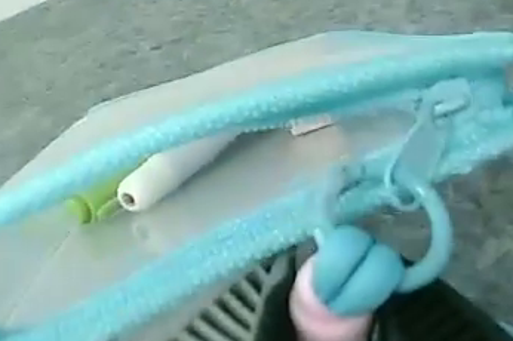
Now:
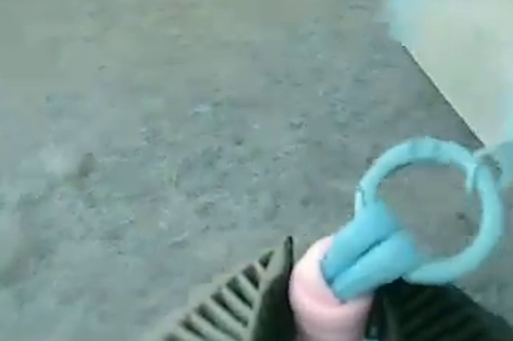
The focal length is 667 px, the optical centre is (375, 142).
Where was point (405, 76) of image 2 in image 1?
hidden
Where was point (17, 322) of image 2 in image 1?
out of view
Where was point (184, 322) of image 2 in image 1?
on the gripper
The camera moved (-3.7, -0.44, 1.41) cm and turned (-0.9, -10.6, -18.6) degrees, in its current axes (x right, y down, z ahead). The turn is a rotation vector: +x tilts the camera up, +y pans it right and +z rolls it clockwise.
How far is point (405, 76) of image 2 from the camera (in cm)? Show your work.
In image 1: hidden, so can't triangulate
Depth by eye ≈ 31.3 cm
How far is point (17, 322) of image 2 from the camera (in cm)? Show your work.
In image 1: out of view, so can't triangulate
Depth by eye ≈ 24.4 cm
